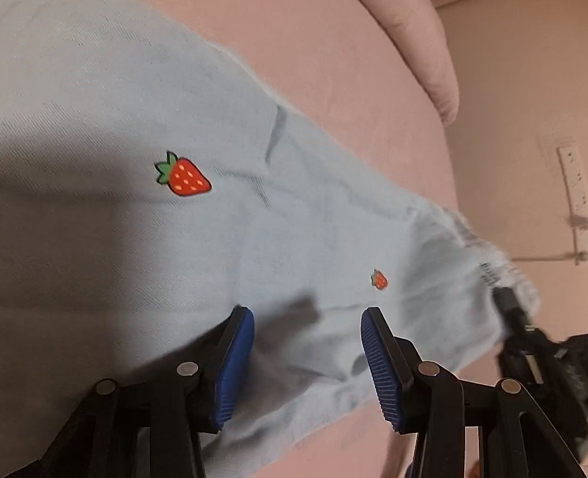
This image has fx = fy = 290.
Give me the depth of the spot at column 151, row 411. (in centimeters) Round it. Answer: Around 6 cm.
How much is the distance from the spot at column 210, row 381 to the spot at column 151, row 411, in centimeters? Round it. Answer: ~2 cm
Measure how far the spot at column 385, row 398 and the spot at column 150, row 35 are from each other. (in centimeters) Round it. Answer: ~15 cm
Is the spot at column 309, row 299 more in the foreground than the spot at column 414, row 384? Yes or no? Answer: no
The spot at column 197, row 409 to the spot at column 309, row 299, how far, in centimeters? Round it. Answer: About 9 cm apart.
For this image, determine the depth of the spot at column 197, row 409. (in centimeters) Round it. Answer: 6 cm.
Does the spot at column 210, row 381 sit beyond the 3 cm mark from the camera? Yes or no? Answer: yes
